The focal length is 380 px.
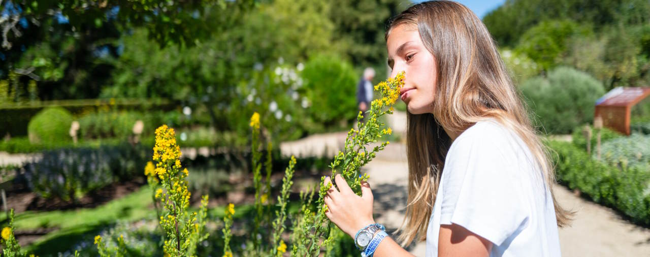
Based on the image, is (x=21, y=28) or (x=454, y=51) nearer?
(x=454, y=51)

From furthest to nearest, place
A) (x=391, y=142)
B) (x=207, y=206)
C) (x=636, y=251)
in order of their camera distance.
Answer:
(x=391, y=142) > (x=207, y=206) > (x=636, y=251)

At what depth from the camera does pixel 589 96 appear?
9.84m

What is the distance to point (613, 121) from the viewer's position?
6434 mm

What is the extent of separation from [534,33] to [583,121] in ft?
35.9

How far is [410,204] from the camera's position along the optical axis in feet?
5.39

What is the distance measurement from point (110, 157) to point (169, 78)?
7534 mm

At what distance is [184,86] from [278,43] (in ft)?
13.6

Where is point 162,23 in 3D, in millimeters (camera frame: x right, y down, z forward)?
(-1297, -836, 3016)

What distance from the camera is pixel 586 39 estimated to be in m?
12.9

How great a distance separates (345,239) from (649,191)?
10.1 ft

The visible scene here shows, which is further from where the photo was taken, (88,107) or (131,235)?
(88,107)

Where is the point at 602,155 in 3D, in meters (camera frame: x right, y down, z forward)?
(4.13, 0.40, 5.64)

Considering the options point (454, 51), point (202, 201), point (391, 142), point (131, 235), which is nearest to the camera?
point (454, 51)

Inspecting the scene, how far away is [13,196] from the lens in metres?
5.71

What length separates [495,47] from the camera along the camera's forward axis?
1.29 m

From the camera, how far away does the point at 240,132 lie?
7625 millimetres

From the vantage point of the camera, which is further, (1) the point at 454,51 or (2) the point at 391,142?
(2) the point at 391,142

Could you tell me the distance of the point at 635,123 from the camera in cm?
690

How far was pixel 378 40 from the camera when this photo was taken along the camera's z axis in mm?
29891

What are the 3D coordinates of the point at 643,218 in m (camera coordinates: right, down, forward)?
(3.06, 0.87, 3.64)

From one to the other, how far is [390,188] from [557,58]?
12.3m

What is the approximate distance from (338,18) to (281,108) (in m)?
20.7
